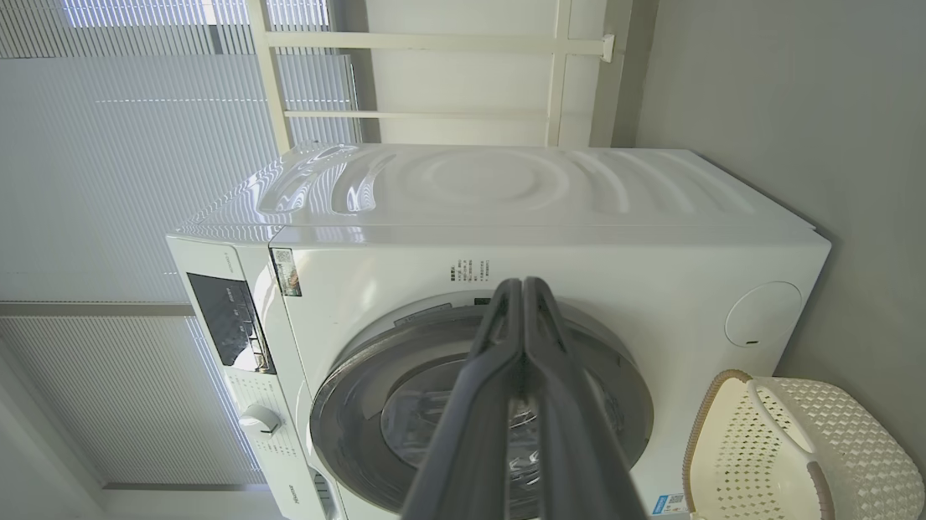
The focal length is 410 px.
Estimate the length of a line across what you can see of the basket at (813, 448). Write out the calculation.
Actual span ≈ 26.1 cm
Endpoints: (687, 448), (902, 448)
Apparent span = 902 − 687 = 215 px
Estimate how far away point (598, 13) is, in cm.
110.2
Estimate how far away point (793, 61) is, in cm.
57.5
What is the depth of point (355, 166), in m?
0.61
